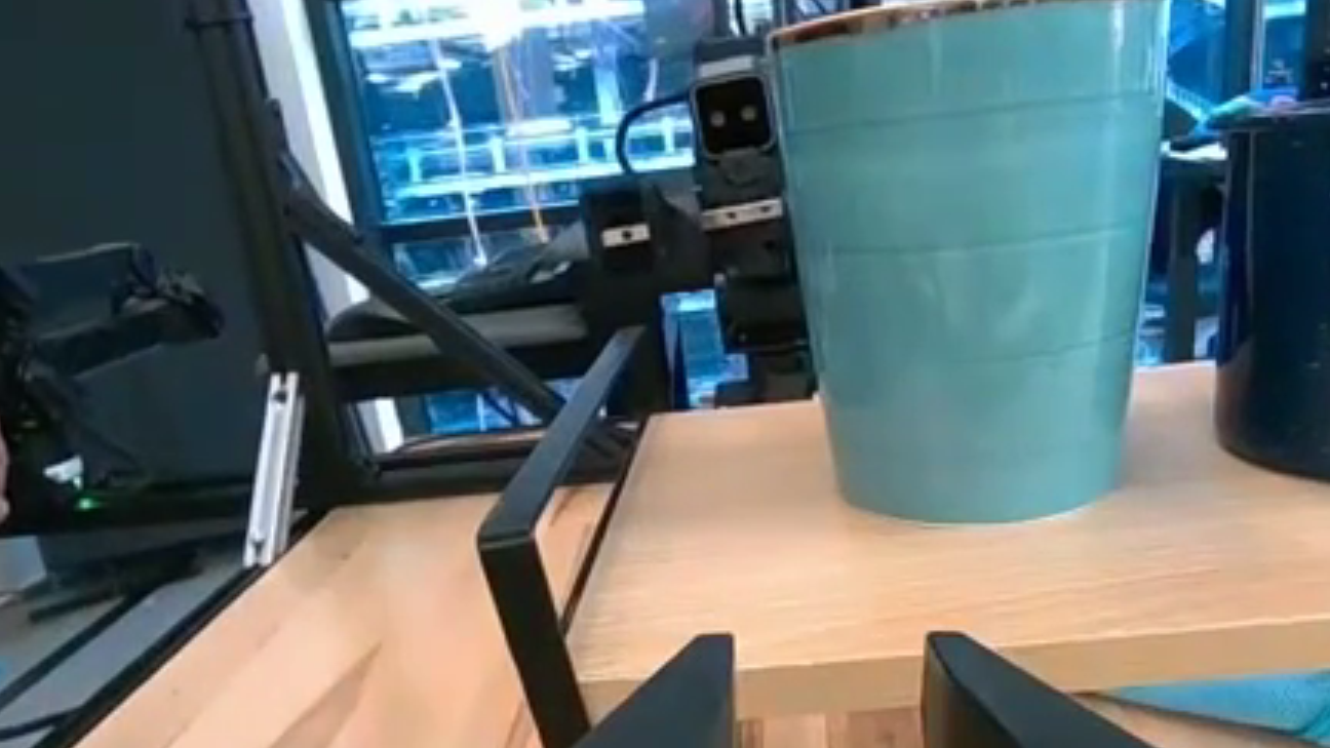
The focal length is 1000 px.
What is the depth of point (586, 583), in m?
0.243
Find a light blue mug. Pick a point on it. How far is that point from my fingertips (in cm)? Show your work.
Where the fingertips would meet: at (844, 674), depth ~ 10.9 cm
Light blue mug: at (968, 106), depth ~ 20.5 cm
Forward = object depth - fingertip depth = 20.5 - 10.9 = 9.6 cm
Right of the fingertips ~ 3.5 cm
Down from the fingertips ~ -10.1 cm
Straight-line distance = sqrt(forward**2 + right**2 + down**2) = sqrt(9.6**2 + 3.5**2 + (-10.1)**2) = 14.4 cm
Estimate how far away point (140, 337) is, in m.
0.904
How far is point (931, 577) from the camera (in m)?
0.226
